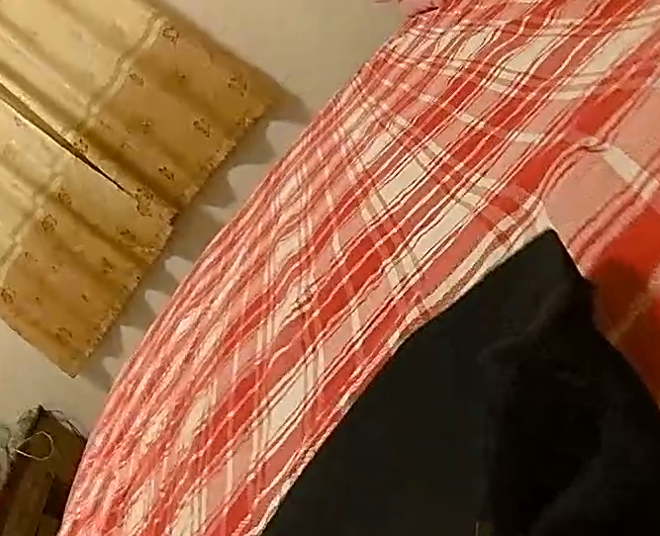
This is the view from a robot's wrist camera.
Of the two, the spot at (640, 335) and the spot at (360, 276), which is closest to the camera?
The spot at (640, 335)
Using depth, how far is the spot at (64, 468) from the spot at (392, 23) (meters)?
Roughly 2.26 m
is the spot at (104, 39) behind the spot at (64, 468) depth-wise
No
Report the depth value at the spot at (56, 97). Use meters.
Roughly 2.15 m
